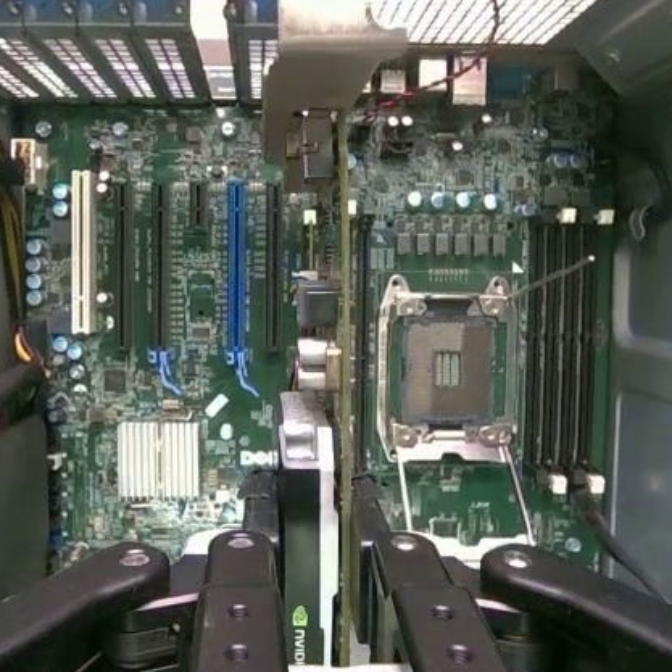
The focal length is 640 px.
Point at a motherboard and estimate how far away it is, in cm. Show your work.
Location: (182, 294)
Edges: (30, 317), (605, 315)
Size in pixels = √((605 − 30)² + (317 − 315)²) = 575 px
True size ≈ 31.6 cm
Distance = focal length × true size ÷ size in pixels = 640 × 31.6 ÷ 575 = 35.2 cm
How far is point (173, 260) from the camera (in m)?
0.34
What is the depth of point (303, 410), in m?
0.15
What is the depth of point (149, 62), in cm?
27.5
